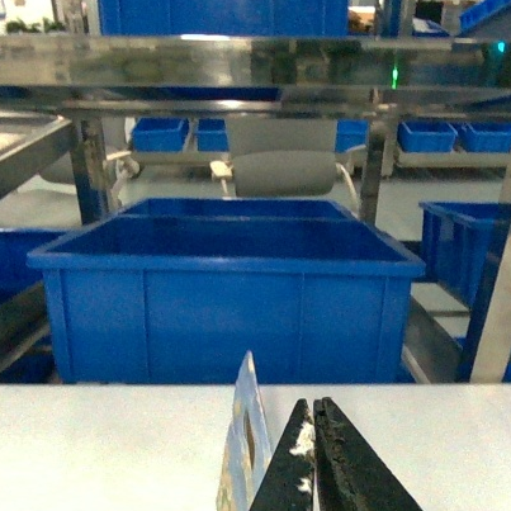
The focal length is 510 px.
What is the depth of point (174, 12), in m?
0.64
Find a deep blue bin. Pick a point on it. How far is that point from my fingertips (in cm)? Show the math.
Where the fingertips would meet: at (311, 416), depth ≈ 10.0 cm
Deep blue bin: at (162, 301), depth ≈ 60.3 cm
Forward = object depth - fingertip depth = 60.3 - 10.0 = 50.3 cm
Right of the fingertips ≈ -13.1 cm
Down from the fingertips ≈ -2.3 cm
Distance = √(forward² + right² + down²) = √(50.3² + (-13.1)² + (-2.3)²) = 52.0 cm
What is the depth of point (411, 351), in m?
0.82
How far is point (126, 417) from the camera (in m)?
0.52
